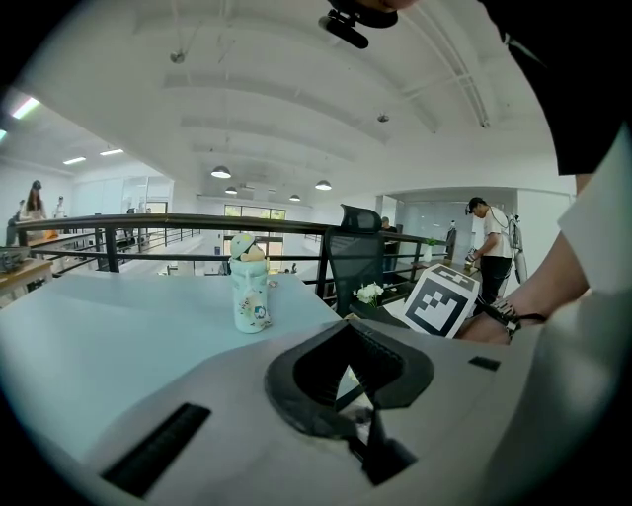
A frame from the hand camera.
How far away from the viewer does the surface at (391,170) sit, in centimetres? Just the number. 390
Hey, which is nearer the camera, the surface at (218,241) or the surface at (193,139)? surface at (193,139)
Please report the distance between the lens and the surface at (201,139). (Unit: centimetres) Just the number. 322
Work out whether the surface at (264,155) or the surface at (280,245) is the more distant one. surface at (280,245)
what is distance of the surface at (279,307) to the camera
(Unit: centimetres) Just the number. 44
